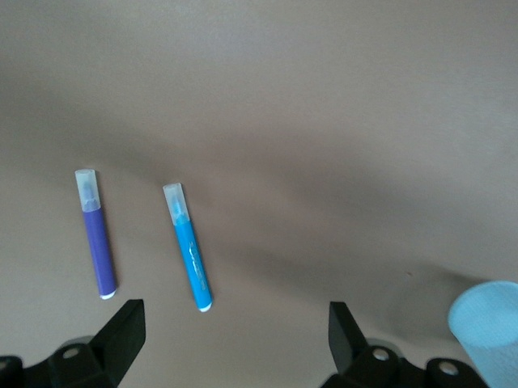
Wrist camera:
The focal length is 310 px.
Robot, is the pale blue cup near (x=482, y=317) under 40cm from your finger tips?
Yes
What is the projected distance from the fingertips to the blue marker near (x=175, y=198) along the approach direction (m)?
~0.115m
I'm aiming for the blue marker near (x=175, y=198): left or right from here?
Left
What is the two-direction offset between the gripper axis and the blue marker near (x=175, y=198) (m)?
Left 0.063m and up 0.044m
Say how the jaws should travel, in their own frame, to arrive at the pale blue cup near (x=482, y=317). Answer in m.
Right 0.231m, down 0.077m and forward 0.132m
